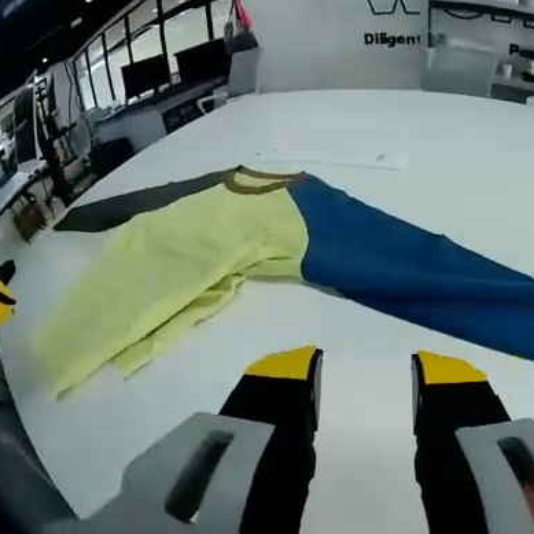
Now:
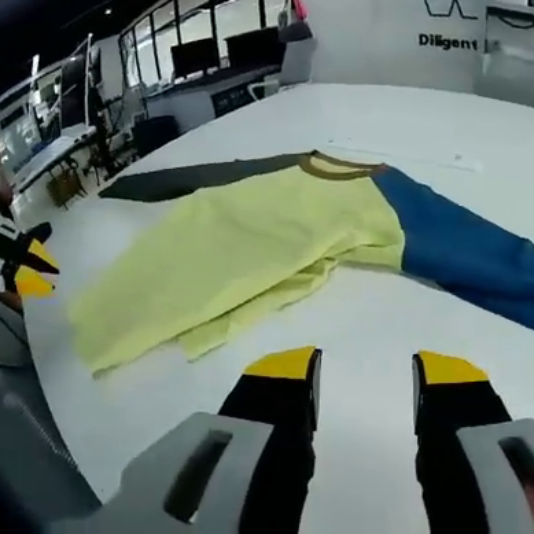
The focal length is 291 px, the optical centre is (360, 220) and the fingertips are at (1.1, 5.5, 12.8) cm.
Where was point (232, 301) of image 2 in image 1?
[156, 321]
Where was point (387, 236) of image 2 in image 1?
[291, 248]
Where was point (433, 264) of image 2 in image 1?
[336, 271]
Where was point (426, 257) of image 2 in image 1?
[329, 265]
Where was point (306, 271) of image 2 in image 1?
[215, 288]
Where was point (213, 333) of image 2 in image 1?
[141, 352]
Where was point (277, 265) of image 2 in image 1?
[191, 284]
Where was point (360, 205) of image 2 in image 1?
[272, 217]
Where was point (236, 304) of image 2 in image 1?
[160, 323]
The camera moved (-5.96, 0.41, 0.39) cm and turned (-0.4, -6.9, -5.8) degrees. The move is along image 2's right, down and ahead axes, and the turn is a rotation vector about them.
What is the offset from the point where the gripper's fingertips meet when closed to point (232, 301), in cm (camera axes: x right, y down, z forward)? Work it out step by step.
Match in image 1: (156, 321)
Lens distortion: too large to triangulate
Estimated depth ≈ 21.8 cm
Right of the camera ≈ -10.6 cm
Down from the camera ≈ 6.7 cm
Offset = (right, down, depth) − fingertips = (-10.6, 6.7, 21.8) − (1.1, 5.5, 12.8) = (-11.7, 1.2, 9.0) cm
Between the fingers? no
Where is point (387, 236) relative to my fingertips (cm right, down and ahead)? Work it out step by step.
Match in image 1: (291, 248)
Lens distortion: small
With the camera's turn undone = (291, 248) rotated by (0.4, 6.9, 5.8) degrees = (325, 240)
Disparity in x = 325 − 387 = -62 px
Pixels from centre = 325 − 360 = -35 px
Depth = (focal length × move right − pixels from centre × move ahead) / disparity = (291 × (-5.96) − (-35) × 0.39) / (-62) = (-1734.36 − (-13.65)) / (-62) = -1720.71 / (-62) = 27.8 cm
Right of the camera = (x − centre x) × depth / focal length = (387 − 360) × 27.8 / 291 = 2.6 cm
Down from the camera = (y − centre y) × depth / focal length = (236 − 220) × 27.8 / 291 = 1.5 cm
Offset = (right, down, depth) − fingertips = (2.6, 1.5, 27.8) − (1.1, 5.5, 12.8) = (1.5, -4.0, 15.0) cm
Between the fingers? no
